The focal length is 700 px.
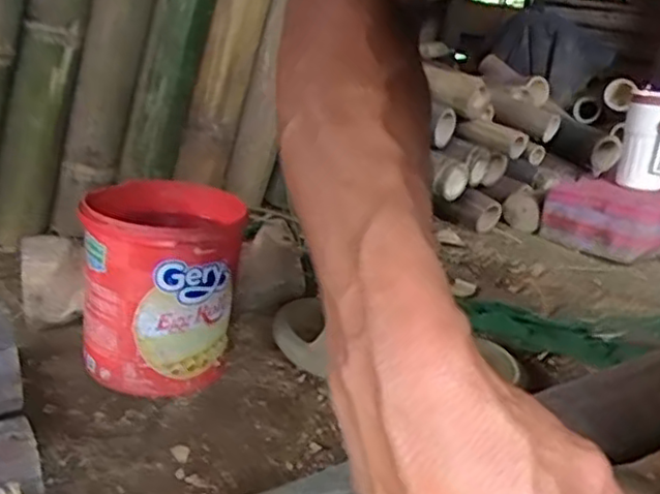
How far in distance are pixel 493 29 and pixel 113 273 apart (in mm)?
1296

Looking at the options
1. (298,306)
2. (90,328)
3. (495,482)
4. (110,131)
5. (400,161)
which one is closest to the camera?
(495,482)

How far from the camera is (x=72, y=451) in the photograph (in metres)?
0.539

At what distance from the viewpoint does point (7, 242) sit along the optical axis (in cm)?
82.6

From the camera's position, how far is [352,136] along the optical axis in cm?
28.9

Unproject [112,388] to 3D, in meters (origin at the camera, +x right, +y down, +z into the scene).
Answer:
(-0.187, 0.121, 0.604)

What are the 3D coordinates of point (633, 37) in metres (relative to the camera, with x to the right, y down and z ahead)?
(0.781, -0.539, 1.807)

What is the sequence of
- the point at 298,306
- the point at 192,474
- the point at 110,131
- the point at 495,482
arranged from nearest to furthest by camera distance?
the point at 495,482
the point at 192,474
the point at 298,306
the point at 110,131

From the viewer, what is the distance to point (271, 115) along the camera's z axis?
39.16 inches

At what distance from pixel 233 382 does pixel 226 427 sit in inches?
2.37

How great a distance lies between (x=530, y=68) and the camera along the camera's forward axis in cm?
159.3

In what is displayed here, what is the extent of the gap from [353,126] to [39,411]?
42.0 cm

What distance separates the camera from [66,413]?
576 mm

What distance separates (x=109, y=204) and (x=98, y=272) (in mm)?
60

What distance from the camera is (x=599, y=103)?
1529 millimetres

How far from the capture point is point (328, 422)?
611mm

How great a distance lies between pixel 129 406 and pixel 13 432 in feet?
0.498

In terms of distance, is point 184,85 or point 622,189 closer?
point 184,85

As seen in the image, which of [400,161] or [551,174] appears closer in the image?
[400,161]

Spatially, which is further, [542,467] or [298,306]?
[298,306]

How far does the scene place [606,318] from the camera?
84.3 centimetres

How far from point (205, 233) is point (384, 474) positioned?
0.363m

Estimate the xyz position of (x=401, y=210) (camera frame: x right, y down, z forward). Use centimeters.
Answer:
(2.7, -1.4, 26.1)
